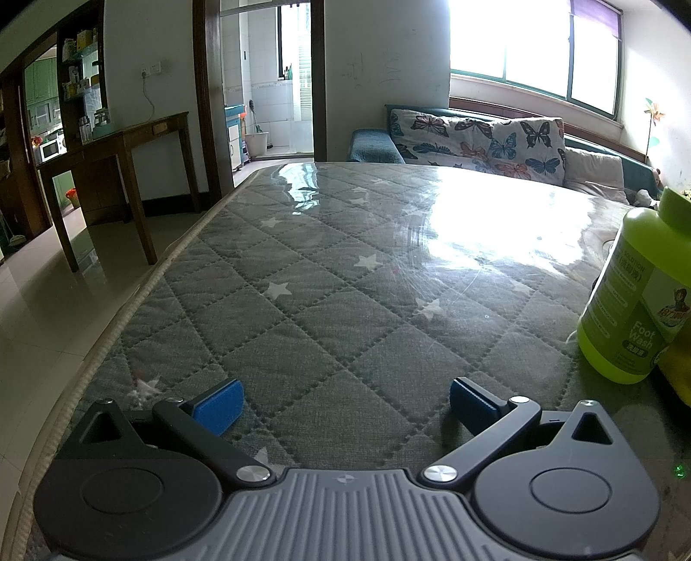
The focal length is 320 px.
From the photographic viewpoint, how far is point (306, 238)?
284 mm

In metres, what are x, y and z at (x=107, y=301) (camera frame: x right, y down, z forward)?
(-1.216, -0.023, 1.301)

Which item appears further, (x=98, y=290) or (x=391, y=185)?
(x=98, y=290)

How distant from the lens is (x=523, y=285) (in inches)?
8.91

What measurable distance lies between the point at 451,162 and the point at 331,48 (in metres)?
1.005

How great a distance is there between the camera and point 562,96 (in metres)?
1.952

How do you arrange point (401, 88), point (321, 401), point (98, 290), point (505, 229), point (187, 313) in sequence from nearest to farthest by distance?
1. point (321, 401)
2. point (187, 313)
3. point (505, 229)
4. point (98, 290)
5. point (401, 88)

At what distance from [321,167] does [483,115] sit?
182.1 cm

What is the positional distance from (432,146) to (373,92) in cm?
52.1

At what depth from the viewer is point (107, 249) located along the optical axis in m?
1.743

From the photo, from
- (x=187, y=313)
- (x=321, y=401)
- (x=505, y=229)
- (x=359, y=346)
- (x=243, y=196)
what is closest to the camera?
(x=321, y=401)

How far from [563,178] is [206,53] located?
2.403 m

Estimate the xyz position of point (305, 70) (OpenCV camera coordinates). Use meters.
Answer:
(-0.489, -2.722, 2.976)

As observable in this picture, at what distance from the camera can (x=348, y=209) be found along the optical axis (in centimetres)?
33.8

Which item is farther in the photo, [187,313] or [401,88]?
[401,88]

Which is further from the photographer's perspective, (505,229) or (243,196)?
(243,196)

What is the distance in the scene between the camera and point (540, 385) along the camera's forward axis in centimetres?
15.2

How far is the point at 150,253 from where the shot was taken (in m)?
1.447

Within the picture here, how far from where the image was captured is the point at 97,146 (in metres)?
1.103

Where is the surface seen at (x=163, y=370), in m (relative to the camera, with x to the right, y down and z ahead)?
(-0.106, 0.037, 0.162)

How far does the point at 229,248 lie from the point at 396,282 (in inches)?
5.96

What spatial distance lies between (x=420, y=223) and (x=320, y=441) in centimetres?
24.3

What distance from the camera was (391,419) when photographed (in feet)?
0.465
